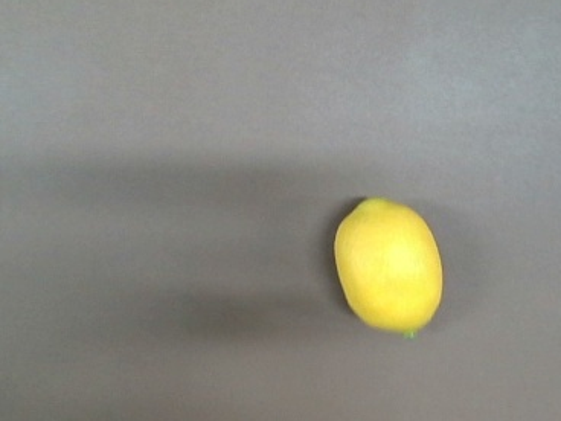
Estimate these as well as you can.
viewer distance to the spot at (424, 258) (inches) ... 13.1
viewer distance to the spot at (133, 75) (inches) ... 15.4
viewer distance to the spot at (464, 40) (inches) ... 14.2
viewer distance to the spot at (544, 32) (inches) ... 13.9
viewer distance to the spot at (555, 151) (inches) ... 14.2
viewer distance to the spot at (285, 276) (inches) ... 15.4
